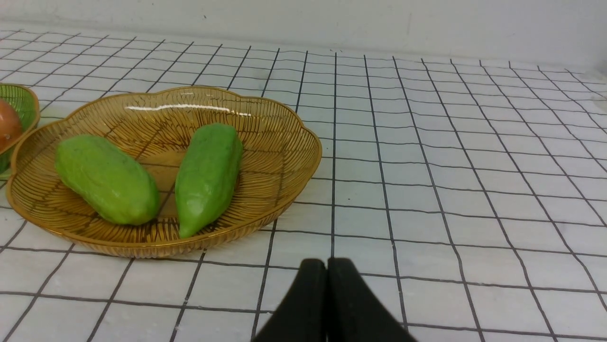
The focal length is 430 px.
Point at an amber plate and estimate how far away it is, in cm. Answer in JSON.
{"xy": [284, 142], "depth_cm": 44.1}
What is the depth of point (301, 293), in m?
0.094
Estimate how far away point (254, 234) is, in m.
0.345
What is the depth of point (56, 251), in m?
0.319
